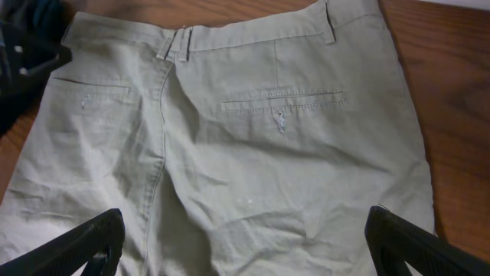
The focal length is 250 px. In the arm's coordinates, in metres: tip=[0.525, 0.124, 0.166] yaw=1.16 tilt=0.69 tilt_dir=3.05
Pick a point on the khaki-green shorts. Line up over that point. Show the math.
Khaki-green shorts: pixel (232, 130)
Going straight down, the gripper lands at: (284, 206)
Gap right in the image ≈ -0.057 m
Gap up in the image ≈ 0.083 m
Image right, in the arm's axes = (cos(yaw), sin(yaw)) = (cos(1.16), sin(1.16)) = (0.399, 0.917)
Image up, in the arm's axes = (-sin(yaw), cos(yaw)) = (-0.917, 0.399)
Move = gap right × image right + gap up × image up = -0.057 × (0.399, 0.917) + 0.083 × (-0.917, 0.399) = (-0.099, -0.019) m
New position = tip + move = (0.525, 0.124) + (-0.099, -0.019) = (0.426, 0.105) m
Length of the move = √((-0.099)² + (-0.019)²) = 0.101 m
Lined up already (within 0.02 m)? 0.101 ≥ 0.02, so no
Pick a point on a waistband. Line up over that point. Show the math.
Waistband: pixel (305, 22)
Going straight down, the gripper lands at: (284, 206)
Gap right in the image ≈ 0.031 m
Gap up in the image ≈ 0.204 m
Image right, in the arm's axes = (cos(yaw), sin(yaw)) = (cos(1.16), sin(1.16)) = (0.399, 0.917)
Image up, in the arm's axes = (-sin(yaw), cos(yaw)) = (-0.917, 0.399)
Move = gap right × image right + gap up × image up = 0.031 × (0.399, 0.917) + 0.204 × (-0.917, 0.399) = (-0.175, 0.110) m
New position = tip + move = (0.525, 0.124) + (-0.175, 0.110) = (0.350, 0.234) m
Length of the move = √((-0.175)² + 0.110²) = 0.207 m
Lined up already (within 0.02 m)? 0.207 ≥ 0.02, so no
